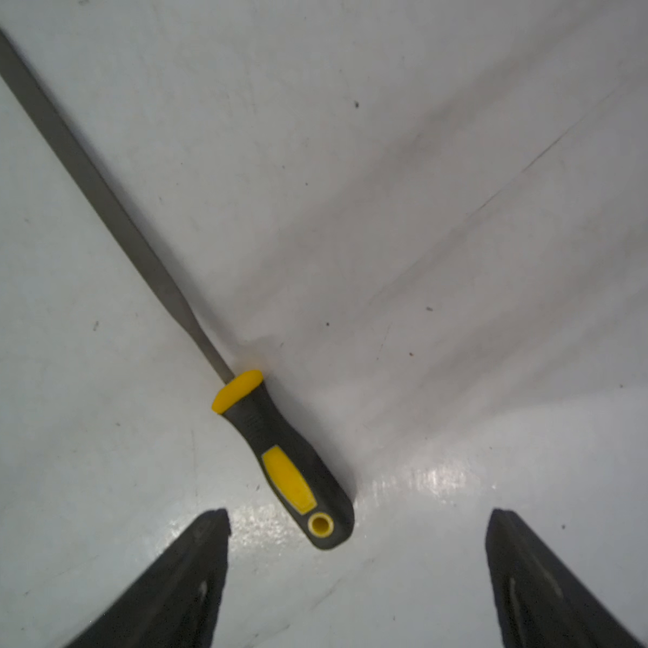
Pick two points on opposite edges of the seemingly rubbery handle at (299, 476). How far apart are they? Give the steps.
Actual size ~ 5.9 cm
Edges: (230, 382), (345, 539)
Size in the image = sqrt((345 - 230)**2 + (539 - 382)**2) = 195 px
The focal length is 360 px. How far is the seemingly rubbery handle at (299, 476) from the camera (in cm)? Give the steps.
Depth = focal length * actual size / size in the image = 360 * 5.9 / 195 = 10.9 cm
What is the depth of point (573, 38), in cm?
10.1
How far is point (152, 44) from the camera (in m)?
0.103
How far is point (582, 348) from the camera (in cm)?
11.6
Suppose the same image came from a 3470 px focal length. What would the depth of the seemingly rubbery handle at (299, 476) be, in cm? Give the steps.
Depth = focal length * actual size / size in the image = 3470 * 5.9 / 195 = 105.0 cm
